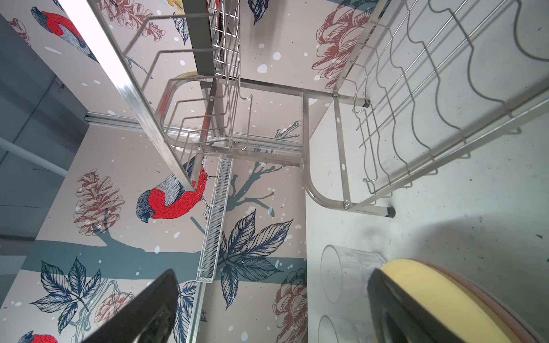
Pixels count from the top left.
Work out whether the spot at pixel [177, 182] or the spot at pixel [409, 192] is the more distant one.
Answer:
the spot at pixel [177, 182]
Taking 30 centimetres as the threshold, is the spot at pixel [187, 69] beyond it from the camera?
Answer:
yes
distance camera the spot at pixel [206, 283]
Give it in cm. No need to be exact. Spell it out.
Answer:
sixty-eight centimetres
